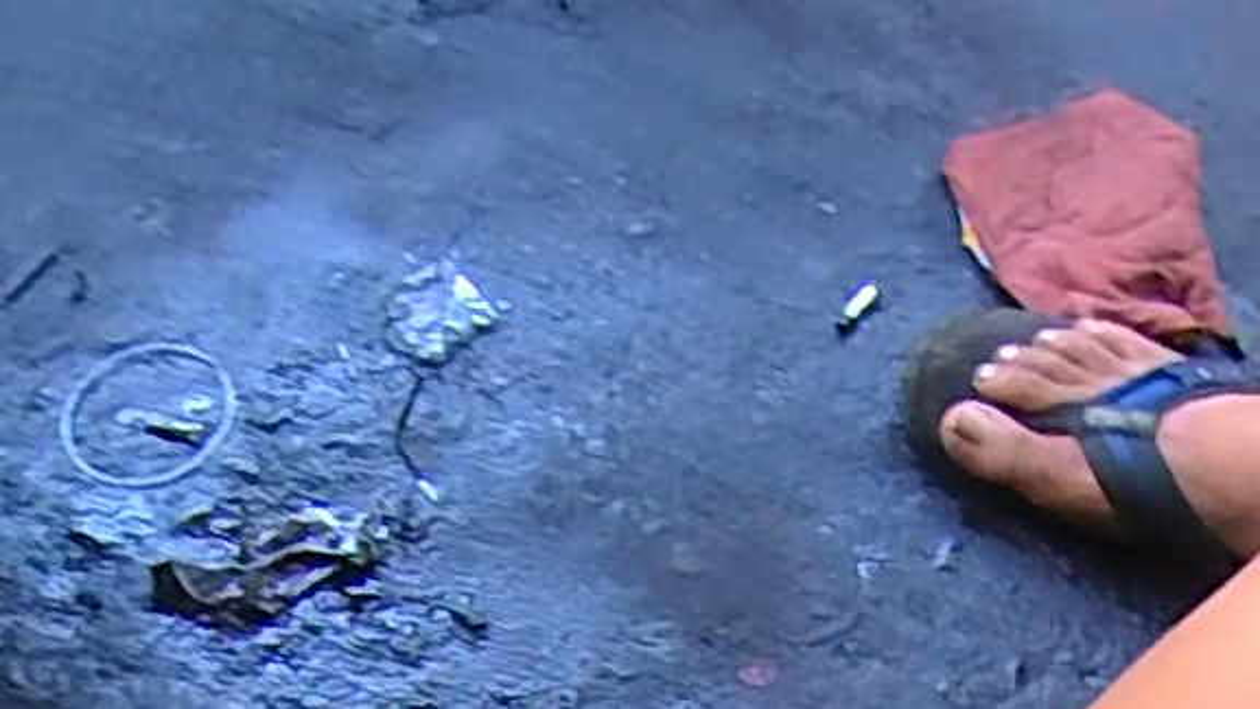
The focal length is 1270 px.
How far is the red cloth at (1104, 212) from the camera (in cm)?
68.5
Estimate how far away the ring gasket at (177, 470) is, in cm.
58.8
